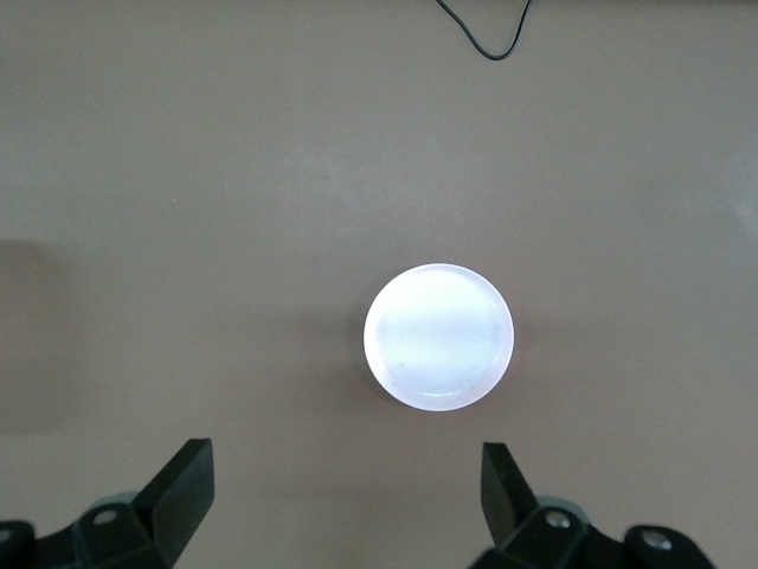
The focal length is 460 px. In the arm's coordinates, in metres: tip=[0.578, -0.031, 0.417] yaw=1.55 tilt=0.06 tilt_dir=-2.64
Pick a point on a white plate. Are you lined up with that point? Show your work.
White plate: pixel (438, 332)
Where the gripper would land: (379, 312)
Gap right in the image ≈ 0.075 m
Gap up in the image ≈ -0.026 m
Image right, in the arm's axes = (cos(yaw), sin(yaw)) = (cos(1.55), sin(1.55)) = (0.021, 1.000)
Image up, in the arm's axes = (-sin(yaw), cos(yaw)) = (-1.000, 0.021)
Move = gap right · image right + gap up · image up = 0.075 · (0.021, 1.000) + (-0.026) · (-1.000, 0.021) = (0.028, 0.074) m
Target = tip + move = (0.578, -0.031) + (0.028, 0.074) = (0.606, 0.043) m
Length of the move = √(0.028² + 0.074²) = 0.079 m
Lined up (within 0.02 m)? 0.079 ≥ 0.02, so no
